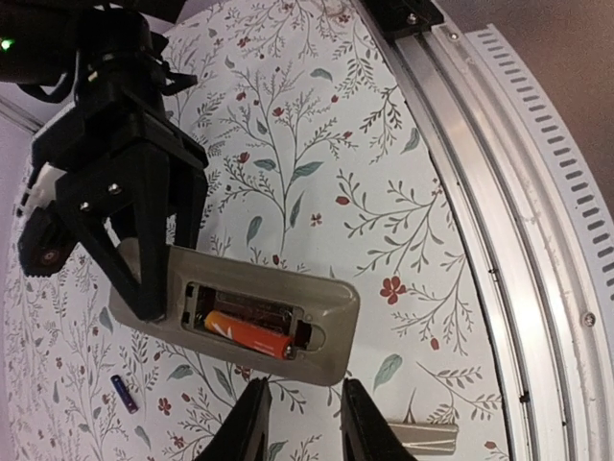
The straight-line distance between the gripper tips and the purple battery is twenty-eight centimetres.
